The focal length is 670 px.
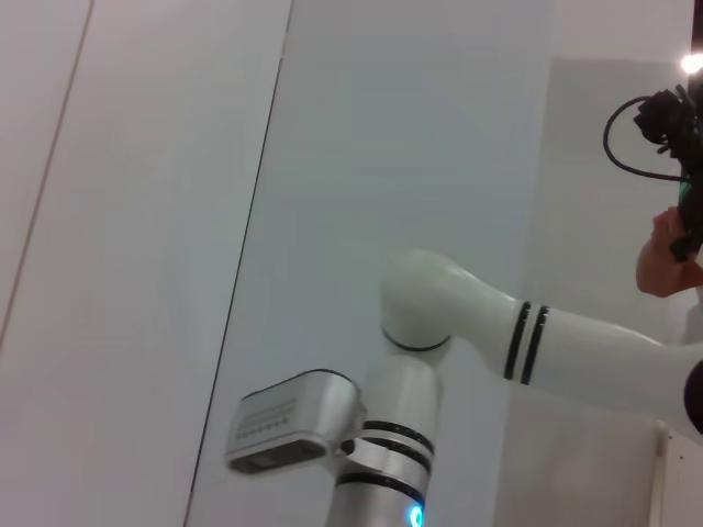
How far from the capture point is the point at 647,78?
1775 millimetres

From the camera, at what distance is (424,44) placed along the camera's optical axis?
966 mm

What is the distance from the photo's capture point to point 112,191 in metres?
0.660

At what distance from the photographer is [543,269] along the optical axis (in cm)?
173.9

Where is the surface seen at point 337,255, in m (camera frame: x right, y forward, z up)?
(-0.009, 0.907, 0.015)

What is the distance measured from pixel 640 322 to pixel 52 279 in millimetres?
1463

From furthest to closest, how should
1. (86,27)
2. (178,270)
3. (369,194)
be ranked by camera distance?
(369,194) > (178,270) > (86,27)

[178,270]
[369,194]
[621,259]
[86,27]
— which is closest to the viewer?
[86,27]

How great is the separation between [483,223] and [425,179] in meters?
0.100

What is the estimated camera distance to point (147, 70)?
70.0 cm

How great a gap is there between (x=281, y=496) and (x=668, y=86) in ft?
4.950

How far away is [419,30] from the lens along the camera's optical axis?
973mm

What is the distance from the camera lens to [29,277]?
22.25 inches

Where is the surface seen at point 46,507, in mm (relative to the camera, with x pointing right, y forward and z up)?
(-267, 606, -217)

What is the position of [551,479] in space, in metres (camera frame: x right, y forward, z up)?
(0.502, 1.633, -0.516)

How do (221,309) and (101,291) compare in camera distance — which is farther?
(221,309)

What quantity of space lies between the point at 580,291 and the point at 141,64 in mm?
1328

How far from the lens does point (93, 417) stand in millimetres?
659

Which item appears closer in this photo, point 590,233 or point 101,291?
point 101,291

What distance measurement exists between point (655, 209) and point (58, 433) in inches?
60.85

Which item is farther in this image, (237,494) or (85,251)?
(237,494)

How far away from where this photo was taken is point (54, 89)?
0.577 metres

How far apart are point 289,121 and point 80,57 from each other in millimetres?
396
